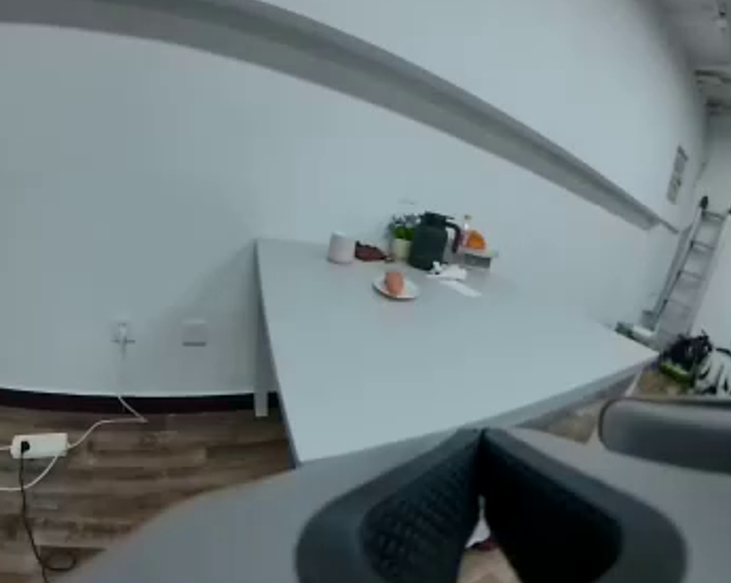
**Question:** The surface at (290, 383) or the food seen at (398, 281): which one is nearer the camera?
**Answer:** surface at (290, 383)

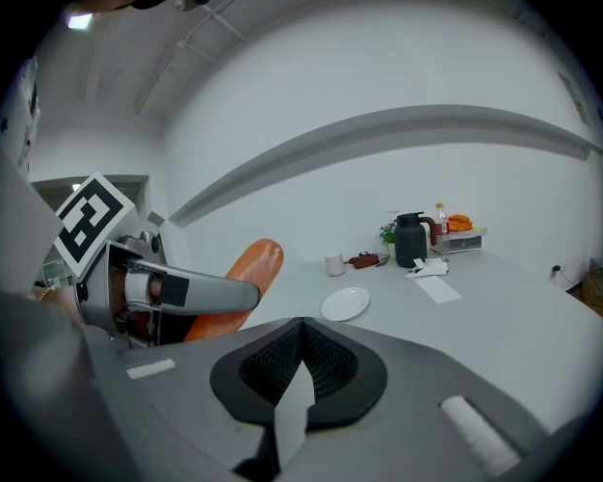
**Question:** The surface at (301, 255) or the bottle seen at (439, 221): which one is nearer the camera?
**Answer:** bottle seen at (439, 221)

